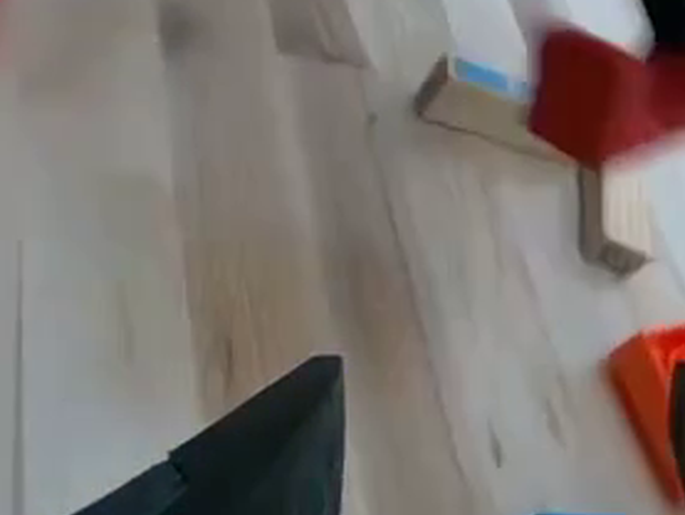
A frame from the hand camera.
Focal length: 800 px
Of the spot at <302, 63> and the spot at <535, 481>, which has the smaller depth?
=> the spot at <535, 481>
The spot at <208, 258> is how far from the spot at <535, 481>, in inches?
=> approximately 4.9 in
What's the distance to the spot at <23, 16> from the camera position, in inches?
=> approximately 10.5 in
